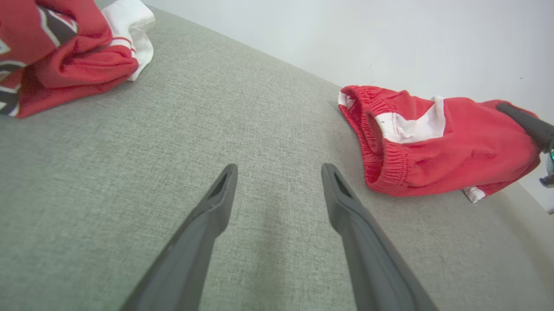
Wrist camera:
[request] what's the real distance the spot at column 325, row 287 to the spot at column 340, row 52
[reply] 51.6 centimeters.
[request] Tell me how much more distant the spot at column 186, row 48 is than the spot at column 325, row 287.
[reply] 10.9 centimeters.
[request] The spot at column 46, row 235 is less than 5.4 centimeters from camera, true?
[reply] Nope.
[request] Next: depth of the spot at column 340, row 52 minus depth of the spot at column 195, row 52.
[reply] 27.7 centimeters.
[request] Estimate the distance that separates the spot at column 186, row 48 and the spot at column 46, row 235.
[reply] 20.3 centimeters.
